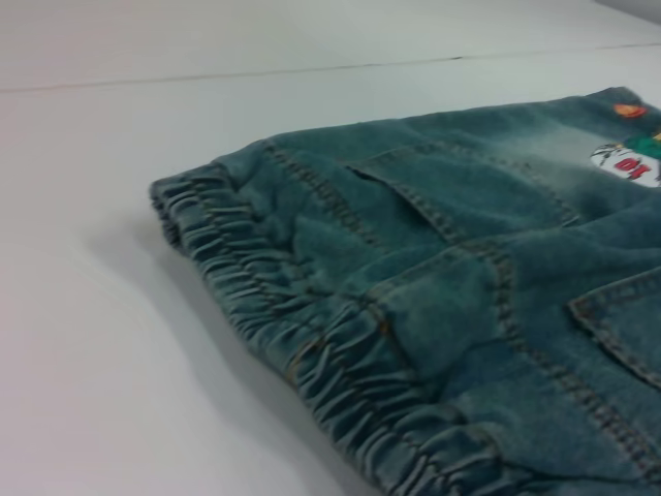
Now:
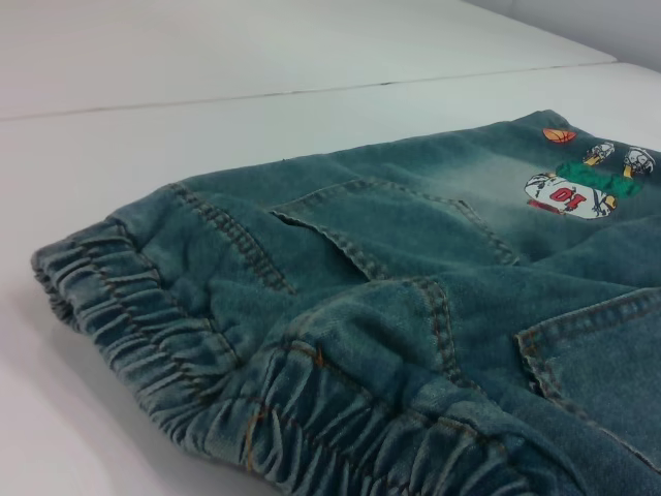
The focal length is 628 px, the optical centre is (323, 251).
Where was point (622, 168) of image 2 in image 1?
out of view
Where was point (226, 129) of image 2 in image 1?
[307, 95]
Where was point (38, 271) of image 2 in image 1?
[154, 199]
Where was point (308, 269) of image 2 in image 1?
[379, 215]
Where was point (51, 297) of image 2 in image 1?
[163, 223]
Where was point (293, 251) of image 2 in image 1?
[367, 199]
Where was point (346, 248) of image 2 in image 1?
[414, 200]
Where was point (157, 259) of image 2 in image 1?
[251, 198]
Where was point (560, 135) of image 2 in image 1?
[630, 110]
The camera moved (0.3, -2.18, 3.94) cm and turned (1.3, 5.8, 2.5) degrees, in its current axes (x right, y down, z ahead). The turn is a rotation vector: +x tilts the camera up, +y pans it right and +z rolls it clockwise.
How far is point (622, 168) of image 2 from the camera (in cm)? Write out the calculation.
Same point in image 1: out of view, so can't triangulate
Estimated depth ≈ 52.6 cm
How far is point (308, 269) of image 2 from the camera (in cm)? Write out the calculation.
Same point in image 1: (379, 215)
Lens distortion: small
Corrected for the turn = (379, 215) rotated by (-1.3, -5.8, -2.5) degrees = (314, 228)
Disparity in y = 228 − 269 = -41 px
Pixels from centre = 228 − 251 = -23 px
Depth = (focal length × move down − pixels from centre × move ahead) ÷ disparity = (628 × (-2.18) − (-23) × 3.94) ÷ (-41) = (-1369.04 − (-90.62)) ÷ (-41) = -1278.42 ÷ (-41) = 31.2 cm
